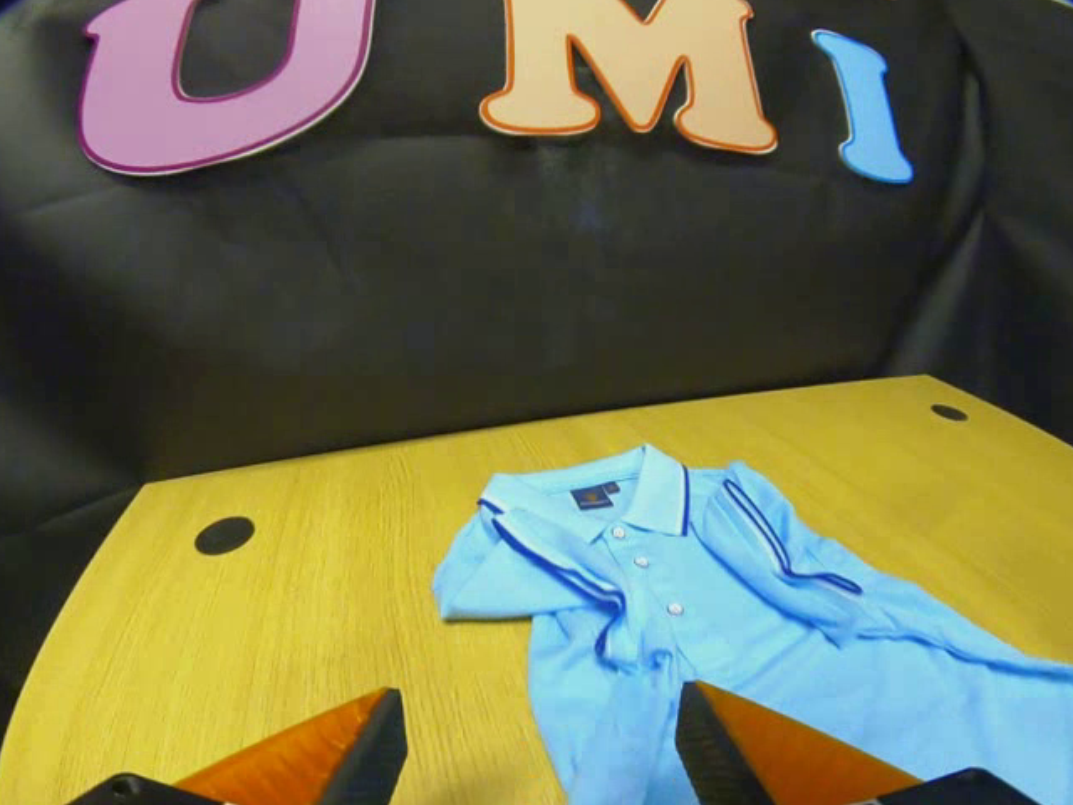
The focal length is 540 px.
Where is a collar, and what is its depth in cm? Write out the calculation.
Position in the image: (522, 492)
Edge pixels: (480, 501), (687, 489)
Size in pixels = √((687 − 480)² + (501 − 489)²) = 207 px
Actual size ≈ 16.1 cm
Distance from the camera = focal length × actual size / size in pixels = 540 × 16.1 / 207 = 42.0 cm
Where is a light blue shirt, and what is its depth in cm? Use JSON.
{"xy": [679, 589], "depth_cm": 30.9}
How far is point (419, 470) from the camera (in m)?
0.470
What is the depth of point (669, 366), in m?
0.554
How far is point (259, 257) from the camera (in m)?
0.375
